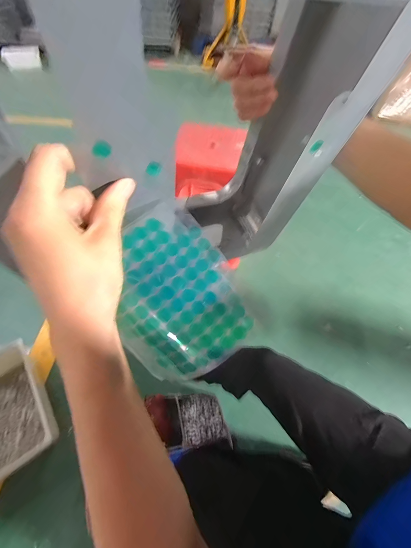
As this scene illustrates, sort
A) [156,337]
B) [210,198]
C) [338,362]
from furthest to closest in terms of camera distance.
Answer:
1. [338,362]
2. [210,198]
3. [156,337]

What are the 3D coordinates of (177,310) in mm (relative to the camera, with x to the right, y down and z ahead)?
(-23, 30, 187)

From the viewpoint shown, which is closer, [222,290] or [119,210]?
[119,210]

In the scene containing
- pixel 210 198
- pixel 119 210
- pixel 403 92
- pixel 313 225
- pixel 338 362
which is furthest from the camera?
pixel 403 92

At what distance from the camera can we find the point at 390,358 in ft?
2.90

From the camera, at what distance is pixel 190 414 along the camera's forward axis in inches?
27.23

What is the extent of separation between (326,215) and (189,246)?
1.15 meters

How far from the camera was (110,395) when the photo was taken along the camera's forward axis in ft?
0.51

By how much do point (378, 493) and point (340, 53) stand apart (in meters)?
0.57

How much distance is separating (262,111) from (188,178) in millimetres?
538

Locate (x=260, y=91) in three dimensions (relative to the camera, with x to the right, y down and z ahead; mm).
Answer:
(66, -217, 273)

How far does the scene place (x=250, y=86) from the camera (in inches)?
10.73

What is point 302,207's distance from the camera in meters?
1.15

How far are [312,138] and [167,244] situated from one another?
175 mm

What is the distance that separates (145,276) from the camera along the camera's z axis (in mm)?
184

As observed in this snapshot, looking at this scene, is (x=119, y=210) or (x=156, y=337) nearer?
(x=119, y=210)

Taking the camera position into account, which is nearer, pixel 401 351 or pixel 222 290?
pixel 222 290

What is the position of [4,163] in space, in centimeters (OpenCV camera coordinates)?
(-12.3, -6.7, 13.9)

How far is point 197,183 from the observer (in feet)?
2.61

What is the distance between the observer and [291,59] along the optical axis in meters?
0.25

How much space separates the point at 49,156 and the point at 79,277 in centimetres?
7.6

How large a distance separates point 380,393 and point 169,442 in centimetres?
75.5

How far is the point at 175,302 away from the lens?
18.6cm
